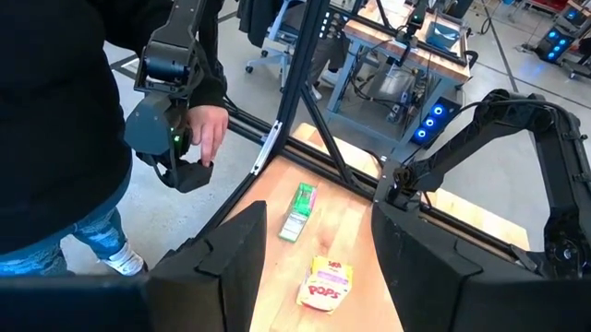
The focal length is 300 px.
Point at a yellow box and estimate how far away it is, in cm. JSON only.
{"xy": [325, 287], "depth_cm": 51.5}
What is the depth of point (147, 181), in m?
1.692
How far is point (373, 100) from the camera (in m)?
2.469
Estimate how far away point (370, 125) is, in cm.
224.8
